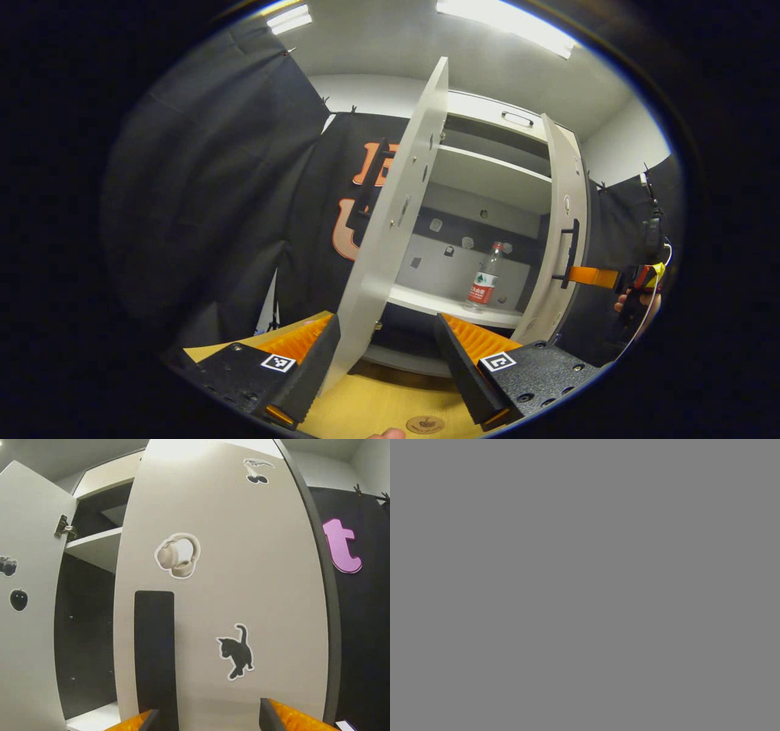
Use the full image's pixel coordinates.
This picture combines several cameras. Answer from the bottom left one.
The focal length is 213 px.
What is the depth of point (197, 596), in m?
0.226
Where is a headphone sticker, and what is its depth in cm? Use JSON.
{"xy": [177, 555], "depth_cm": 23.0}
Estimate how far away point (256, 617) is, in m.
0.224
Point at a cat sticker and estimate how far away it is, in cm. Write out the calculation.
Pixel: (235, 651)
Edges: (219, 656), (251, 648)
Span in the image = sqrt((251 - 219)**2 + (656 - 648)**2) = 33 px
Real span ~ 3.5 cm
Depth = focal length * real span / span in the image = 213 * 3.5 / 33 = 22.6 cm
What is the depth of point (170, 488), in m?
0.243
